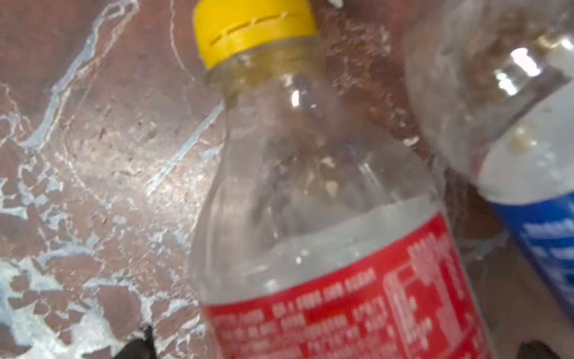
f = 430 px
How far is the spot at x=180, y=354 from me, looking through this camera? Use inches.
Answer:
~6 inches.
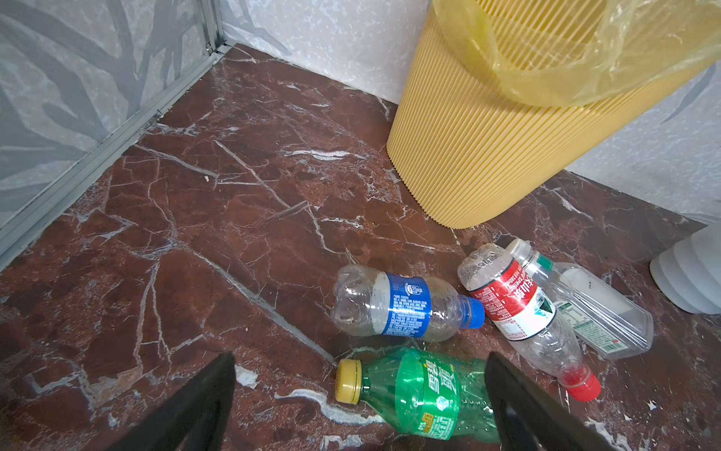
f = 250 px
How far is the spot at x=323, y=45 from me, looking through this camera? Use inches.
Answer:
~19 inches.
